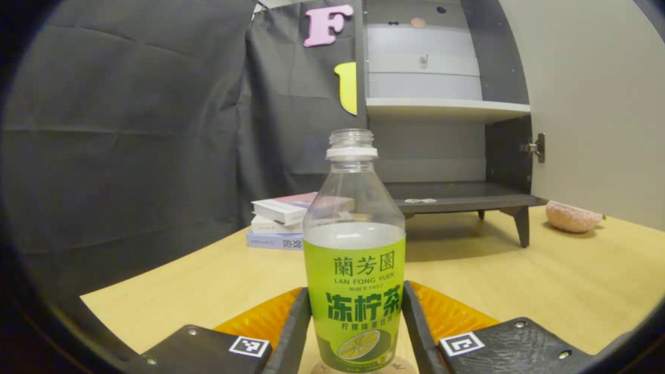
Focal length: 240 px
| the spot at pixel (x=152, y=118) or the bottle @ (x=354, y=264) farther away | the spot at pixel (x=152, y=118) |
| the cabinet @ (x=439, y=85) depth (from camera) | 24.0in |
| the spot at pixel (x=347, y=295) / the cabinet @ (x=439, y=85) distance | 28.3in |
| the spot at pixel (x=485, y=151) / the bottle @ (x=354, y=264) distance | 27.3in |
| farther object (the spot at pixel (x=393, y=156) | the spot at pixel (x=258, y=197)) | the spot at pixel (x=258, y=197) |
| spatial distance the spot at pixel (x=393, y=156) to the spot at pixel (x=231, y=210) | 30.4in |
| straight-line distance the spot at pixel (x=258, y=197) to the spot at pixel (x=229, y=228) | 8.7in |
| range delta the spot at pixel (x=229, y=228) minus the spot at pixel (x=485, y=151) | 16.3in |
